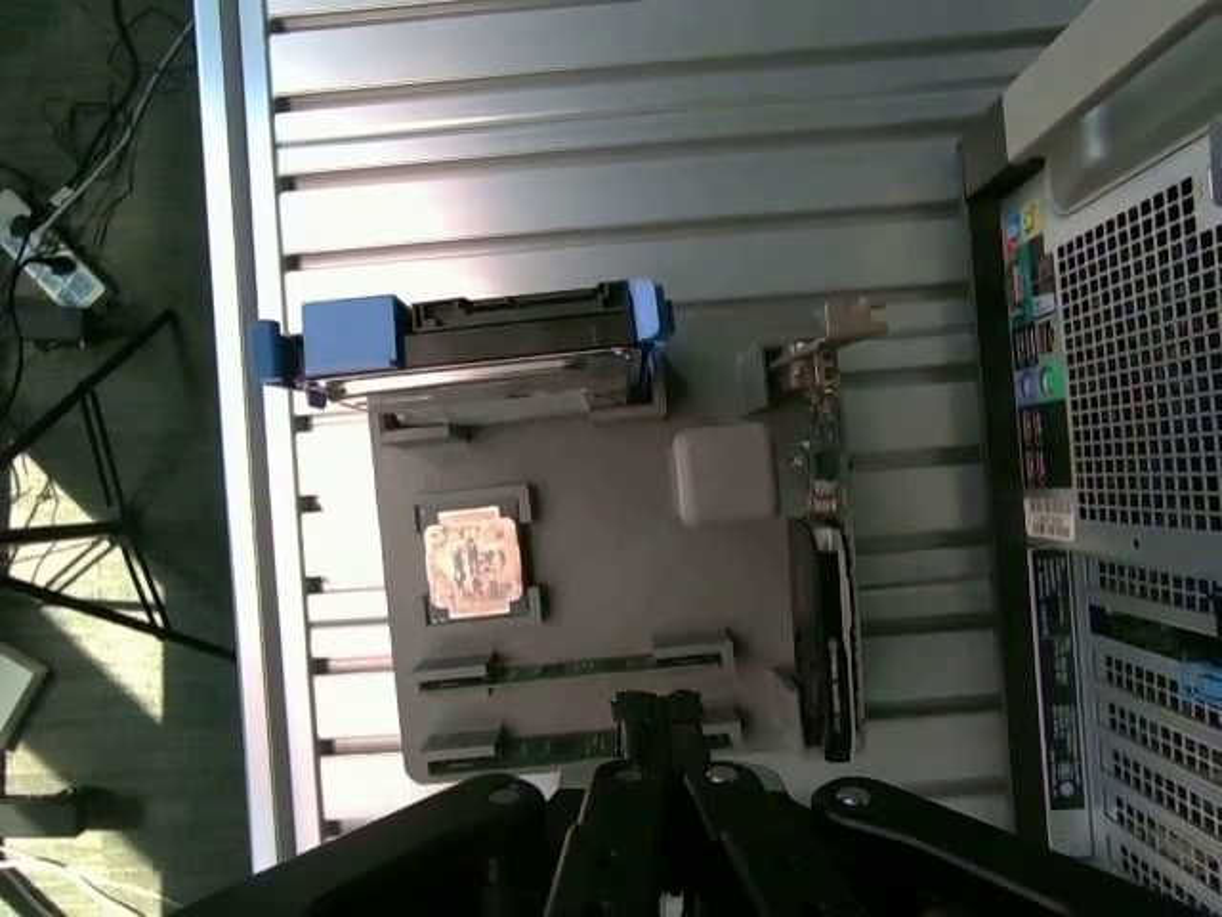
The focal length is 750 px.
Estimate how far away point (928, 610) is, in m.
0.359
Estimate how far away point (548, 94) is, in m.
0.367
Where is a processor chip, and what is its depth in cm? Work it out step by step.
Position in the image: (472, 554)
Edges: (468, 508), (479, 616)
Size in pixels = sqrt((479 - 468)**2 + (616 - 508)**2) = 109 px
Actual size ~ 5.0 cm
Depth = focal length * actual size / size in pixels = 750 * 5.0 / 109 = 34.4 cm
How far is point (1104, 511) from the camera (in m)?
0.286
